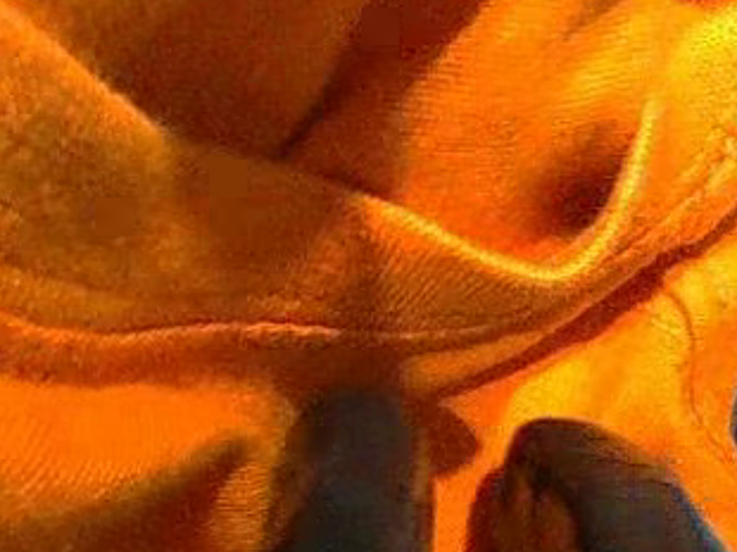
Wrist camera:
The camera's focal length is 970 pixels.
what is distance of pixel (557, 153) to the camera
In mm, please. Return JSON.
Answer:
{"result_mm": 97}
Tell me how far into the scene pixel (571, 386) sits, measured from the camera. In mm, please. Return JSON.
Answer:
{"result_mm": 107}
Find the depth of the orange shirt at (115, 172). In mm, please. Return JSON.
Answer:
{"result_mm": 69}
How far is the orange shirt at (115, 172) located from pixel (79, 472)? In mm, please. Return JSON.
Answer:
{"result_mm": 23}
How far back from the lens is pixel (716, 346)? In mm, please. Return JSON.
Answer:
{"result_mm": 114}
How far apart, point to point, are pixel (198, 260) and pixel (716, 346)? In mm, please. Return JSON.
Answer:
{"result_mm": 66}
